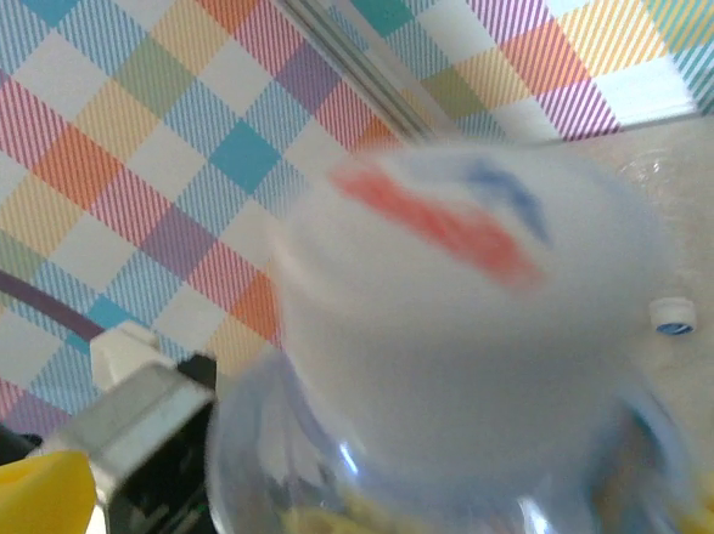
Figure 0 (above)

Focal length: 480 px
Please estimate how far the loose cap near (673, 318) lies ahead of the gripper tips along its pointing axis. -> About 257 mm.
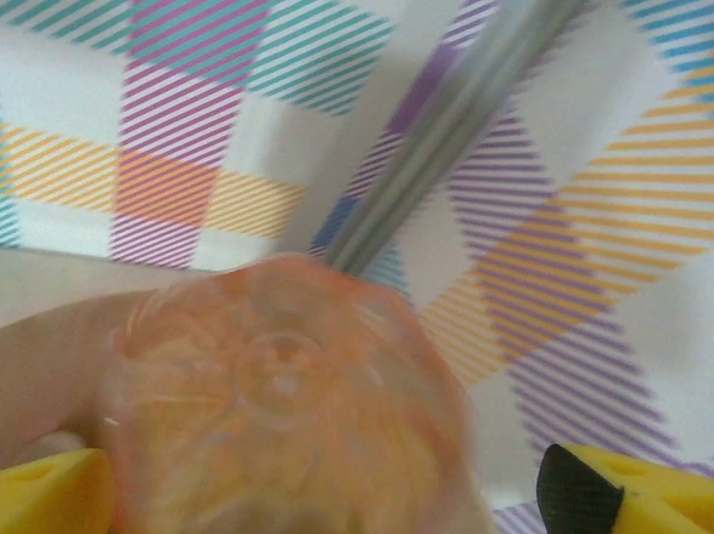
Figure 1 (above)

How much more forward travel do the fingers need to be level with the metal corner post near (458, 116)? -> 343 mm.
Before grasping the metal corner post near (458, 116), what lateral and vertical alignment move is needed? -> You'd go 111 mm right and 30 mm up.
